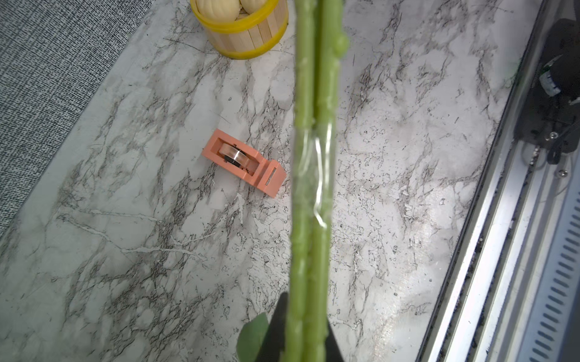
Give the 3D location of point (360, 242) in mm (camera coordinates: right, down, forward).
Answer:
(101, 83, 292)

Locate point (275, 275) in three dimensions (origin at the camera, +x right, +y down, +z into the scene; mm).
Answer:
(-21, 130, 299)

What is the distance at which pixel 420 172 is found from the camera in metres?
0.302

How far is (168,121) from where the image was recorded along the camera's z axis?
0.381 metres

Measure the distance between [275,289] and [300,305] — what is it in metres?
0.261

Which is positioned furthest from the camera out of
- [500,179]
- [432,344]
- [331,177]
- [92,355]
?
[92,355]

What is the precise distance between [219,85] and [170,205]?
0.705 feet

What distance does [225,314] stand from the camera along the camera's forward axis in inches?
11.65

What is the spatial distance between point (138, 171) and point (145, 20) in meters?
0.305

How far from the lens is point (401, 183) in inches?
11.88

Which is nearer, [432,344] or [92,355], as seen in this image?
[432,344]

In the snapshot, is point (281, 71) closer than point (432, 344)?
No

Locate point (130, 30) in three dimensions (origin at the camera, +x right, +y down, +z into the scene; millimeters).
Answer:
(-327, -288, 440)

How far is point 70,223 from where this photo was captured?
36.1 cm

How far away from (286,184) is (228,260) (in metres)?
0.140

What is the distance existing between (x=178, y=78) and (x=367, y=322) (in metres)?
0.493

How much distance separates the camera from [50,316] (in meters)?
0.330

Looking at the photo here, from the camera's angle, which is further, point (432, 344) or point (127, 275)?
point (127, 275)

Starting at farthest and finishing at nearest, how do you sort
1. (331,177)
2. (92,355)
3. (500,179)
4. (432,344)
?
(92,355) > (500,179) > (432,344) > (331,177)

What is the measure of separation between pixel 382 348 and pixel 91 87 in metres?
0.657

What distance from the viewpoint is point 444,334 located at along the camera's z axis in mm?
255

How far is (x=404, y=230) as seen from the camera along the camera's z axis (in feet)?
0.944

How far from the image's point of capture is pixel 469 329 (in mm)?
252
